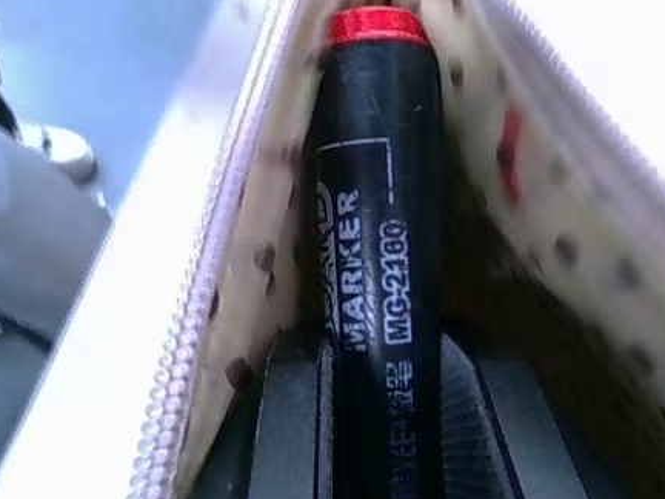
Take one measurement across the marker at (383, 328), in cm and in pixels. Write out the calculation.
Physical size ≈ 1.6 cm
Edge pixels: (326, 329), (440, 328)
Size in the image = √((440 - 326)² + (329 - 328)²) = 114 px
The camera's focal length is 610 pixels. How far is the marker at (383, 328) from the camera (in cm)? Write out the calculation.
Distance from the camera = focal length × physical size / size in the image = 610 × 1.6 / 114 = 8.6 cm
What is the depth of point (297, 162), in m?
0.086
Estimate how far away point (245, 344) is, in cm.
8.7
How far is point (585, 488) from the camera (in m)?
0.062
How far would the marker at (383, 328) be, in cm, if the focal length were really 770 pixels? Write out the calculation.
Distance from the camera = focal length × physical size / size in the image = 770 × 1.6 / 114 = 10.8 cm
